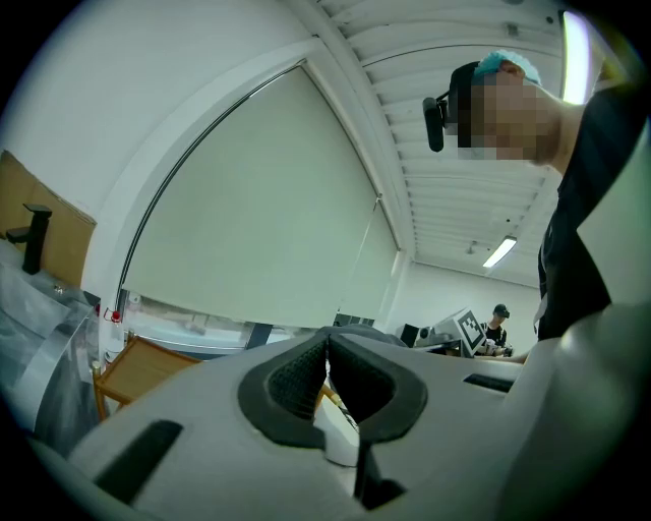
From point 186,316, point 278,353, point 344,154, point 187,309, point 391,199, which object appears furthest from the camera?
point 391,199

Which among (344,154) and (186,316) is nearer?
(186,316)

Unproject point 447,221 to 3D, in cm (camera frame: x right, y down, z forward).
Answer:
(214.7, -62.3, 222.6)

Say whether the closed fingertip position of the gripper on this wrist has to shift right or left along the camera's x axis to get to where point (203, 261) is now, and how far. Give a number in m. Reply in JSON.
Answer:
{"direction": "left", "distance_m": 0.599}

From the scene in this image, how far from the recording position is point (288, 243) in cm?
103.4

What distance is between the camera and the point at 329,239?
1.36 metres

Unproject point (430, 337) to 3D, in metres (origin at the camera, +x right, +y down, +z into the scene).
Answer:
(0.179, 0.135, 0.210)

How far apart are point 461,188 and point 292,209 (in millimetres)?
2200

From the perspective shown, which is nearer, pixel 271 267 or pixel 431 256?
pixel 271 267

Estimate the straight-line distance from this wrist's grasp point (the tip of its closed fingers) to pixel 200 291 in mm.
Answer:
832

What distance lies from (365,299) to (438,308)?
7.333ft

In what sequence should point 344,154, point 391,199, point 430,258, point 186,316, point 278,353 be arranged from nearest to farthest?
point 278,353 < point 186,316 < point 344,154 < point 391,199 < point 430,258

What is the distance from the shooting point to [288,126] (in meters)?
0.85

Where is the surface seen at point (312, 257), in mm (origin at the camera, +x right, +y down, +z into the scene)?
(-92, 8, 1238)

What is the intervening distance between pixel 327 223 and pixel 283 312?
2.669 feet

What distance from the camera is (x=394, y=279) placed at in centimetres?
319.4

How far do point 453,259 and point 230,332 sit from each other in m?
4.44

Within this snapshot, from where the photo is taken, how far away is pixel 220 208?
0.67 m

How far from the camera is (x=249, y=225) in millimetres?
807

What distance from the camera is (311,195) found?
3.708 ft

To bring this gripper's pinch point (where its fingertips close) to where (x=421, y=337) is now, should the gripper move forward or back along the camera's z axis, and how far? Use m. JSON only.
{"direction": "forward", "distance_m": 0.124}

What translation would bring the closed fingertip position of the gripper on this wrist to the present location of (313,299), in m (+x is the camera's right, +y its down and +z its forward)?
(-0.098, 0.324, 1.211)

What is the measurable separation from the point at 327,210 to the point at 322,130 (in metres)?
0.70

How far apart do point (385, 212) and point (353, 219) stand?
990 mm

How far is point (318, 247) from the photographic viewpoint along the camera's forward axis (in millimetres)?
1280

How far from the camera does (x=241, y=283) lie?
0.81 metres

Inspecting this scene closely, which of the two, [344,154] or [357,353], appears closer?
[357,353]
